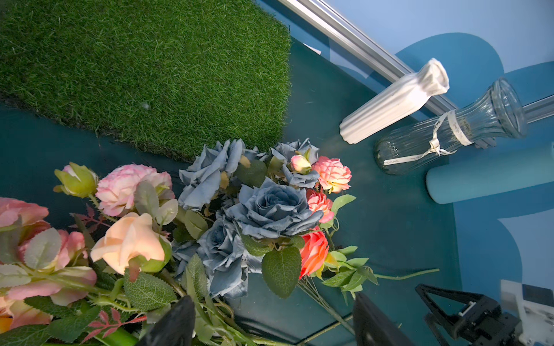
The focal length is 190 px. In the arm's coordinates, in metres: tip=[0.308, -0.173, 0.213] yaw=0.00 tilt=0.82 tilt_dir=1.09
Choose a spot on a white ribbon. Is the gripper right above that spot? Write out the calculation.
White ribbon: pixel (454, 126)
Where the gripper would land: (221, 266)
Error right in the image ≈ 0.370 m
Error up in the image ≈ 0.202 m
Image right, in the arm's axes = (cos(yaw), sin(yaw)) = (cos(0.00), sin(0.00)) = (1.000, 0.000)
Image up, in the arm's axes = (-sin(yaw), cos(yaw)) = (0.000, 1.000)
Move = error right × image right + error up × image up = 0.370 × (1.000, 0.000) + 0.202 × (0.000, 1.000) = (0.370, 0.202) m
Target = tip + move = (0.308, -0.173) + (0.370, 0.202) = (0.678, 0.029) m
Length of the move = √(0.370² + 0.202²) = 0.422 m
Lined up (within 0.02 m)? 0.422 ≥ 0.02, so no
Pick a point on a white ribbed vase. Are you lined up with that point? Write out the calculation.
White ribbed vase: pixel (408, 92)
Where the gripper would land: (221, 266)
Error right in the image ≈ 0.259 m
Error up in the image ≈ 0.232 m
Image right, in the arm's axes = (cos(yaw), sin(yaw)) = (cos(0.00), sin(0.00)) = (1.000, 0.000)
Image up, in the arm's axes = (-sin(yaw), cos(yaw)) = (0.000, 1.000)
Move = error right × image right + error up × image up = 0.259 × (1.000, 0.000) + 0.232 × (0.000, 1.000) = (0.259, 0.232) m
Target = tip + move = (0.308, -0.173) + (0.259, 0.232) = (0.567, 0.059) m
Length of the move = √(0.259² + 0.232²) = 0.348 m
Lined up (within 0.02 m)? 0.348 ≥ 0.02, so no
